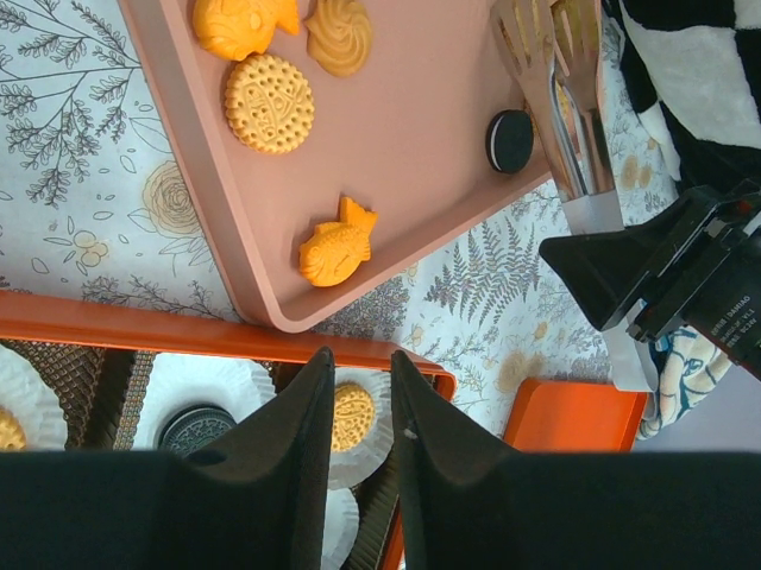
**Question:** from the fingertips to the orange fish-shaped cookie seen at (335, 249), what's the x, y, z offset in centimeters? axes are x forward, y left, z up.
**Answer:** 14.4, 1.8, 4.2

